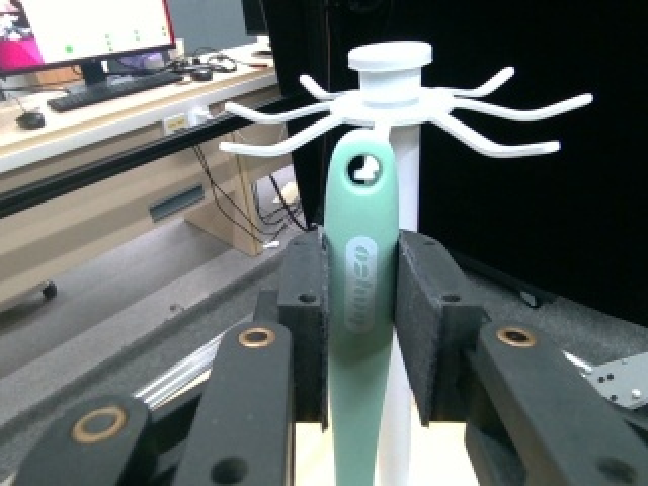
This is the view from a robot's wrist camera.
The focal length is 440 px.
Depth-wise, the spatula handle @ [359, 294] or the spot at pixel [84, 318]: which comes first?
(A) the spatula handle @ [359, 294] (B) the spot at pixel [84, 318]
(A)
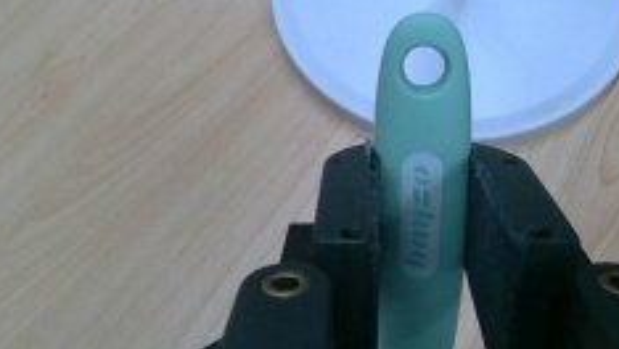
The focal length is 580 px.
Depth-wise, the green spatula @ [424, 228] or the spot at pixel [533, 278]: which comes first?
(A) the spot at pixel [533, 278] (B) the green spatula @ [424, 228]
(A)
